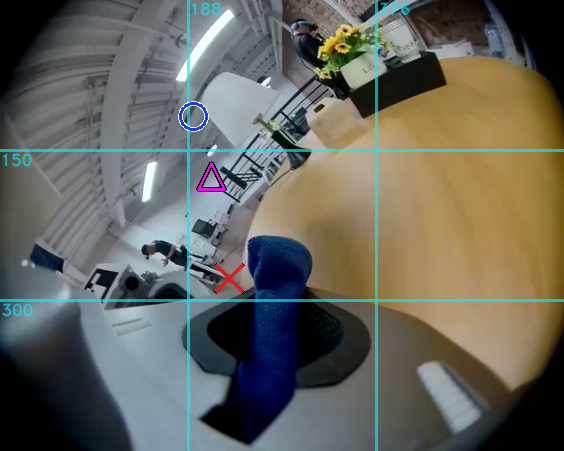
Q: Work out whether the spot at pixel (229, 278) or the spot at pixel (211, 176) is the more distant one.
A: Of the spot at pixel (229, 278) and the spot at pixel (211, 176), the one farther from the camera is the spot at pixel (211, 176).
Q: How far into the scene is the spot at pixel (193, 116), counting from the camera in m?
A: Seen from the camera, the spot at pixel (193, 116) lies at a depth of 2.57 m.
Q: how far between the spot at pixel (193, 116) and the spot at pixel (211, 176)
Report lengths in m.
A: The spot at pixel (211, 176) lies at a distance from the spot at pixel (193, 116) of about 2.14 m.
